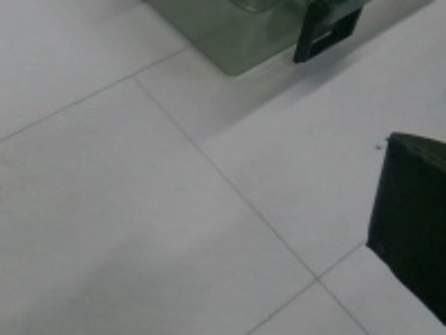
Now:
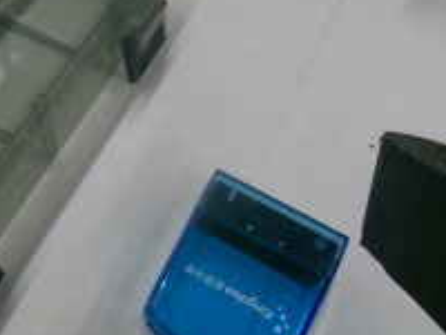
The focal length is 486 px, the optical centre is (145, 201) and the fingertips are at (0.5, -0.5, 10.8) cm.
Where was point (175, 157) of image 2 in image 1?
out of view
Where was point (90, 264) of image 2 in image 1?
[420, 63]
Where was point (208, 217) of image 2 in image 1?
out of view
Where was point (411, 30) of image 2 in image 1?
out of view
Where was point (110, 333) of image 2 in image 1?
[431, 116]
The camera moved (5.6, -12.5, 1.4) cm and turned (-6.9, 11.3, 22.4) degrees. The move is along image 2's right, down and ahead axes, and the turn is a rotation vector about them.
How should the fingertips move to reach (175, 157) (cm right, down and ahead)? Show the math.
In image 1: out of view, so can't triangulate
Depth ≈ 19.2 cm
Right of the camera = (x − centre x) × depth ÷ focal length = (175 − 145) × 19.2 ÷ 486 = 1.2 cm
Down from the camera = (y − centre y) × depth ÷ focal length = (157 − 201) × 19.2 ÷ 486 = -1.7 cm
Offset = (right, down, depth) − fingertips = (1.2, -1.7, 19.2) − (0.5, -0.5, 10.8) = (0.7, -1.2, 8.4) cm
Between the fingers? no
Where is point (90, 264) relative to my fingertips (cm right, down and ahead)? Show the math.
In image 1: (420, 63)
Lens distortion: small
Corrected for the turn = (420, 63) rotated by (6.9, -11.3, -22.4) degrees = (237, -64)
Disparity in y = -64 − 264 = -328 px
Pixels from centre = -64 − 201 = -265 px
Depth = (focal length × move down − pixels from centre × move ahead) ÷ disparity = (486 × (-12.5) − (-265) × 1.4) ÷ (-328) = (-6075 − (-371)) ÷ (-328) = -5704 ÷ (-328) = 17.4 cm
Right of the camera = (x − centre x) × depth ÷ focal length = (90 − 145) × 17.4 ÷ 486 = -2.0 cm
Down from the camera = (y − centre y) × depth ÷ focal length = (264 − 201) × 17.4 ÷ 486 = 2.3 cm
Offset = (right, down, depth) − fingertips = (-2.0, 2.3, 17.4) − (0.5, -0.5, 10.8) = (-2.5, 2.8, 6.6) cm
Between the fingers? no
